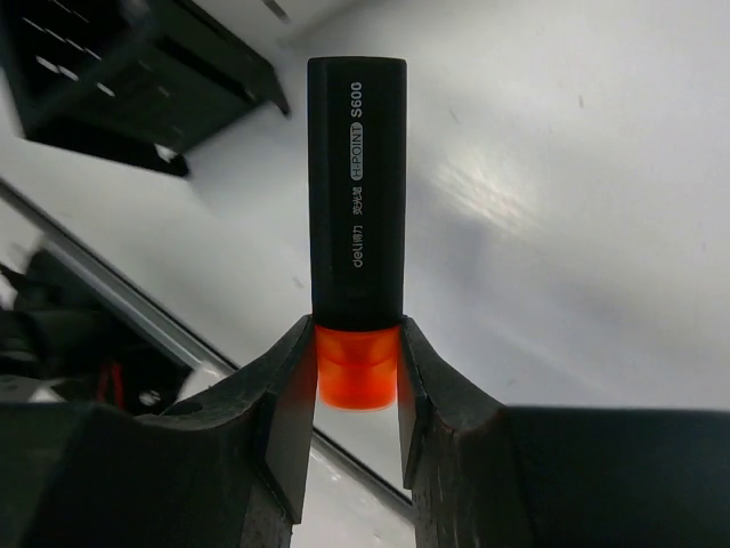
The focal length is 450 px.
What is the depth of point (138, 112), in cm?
27.0
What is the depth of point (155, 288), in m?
0.374
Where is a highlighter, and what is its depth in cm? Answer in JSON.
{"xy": [356, 94], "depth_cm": 10.7}
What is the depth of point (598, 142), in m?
0.267
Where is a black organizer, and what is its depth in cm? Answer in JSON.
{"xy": [118, 80], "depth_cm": 23.2}
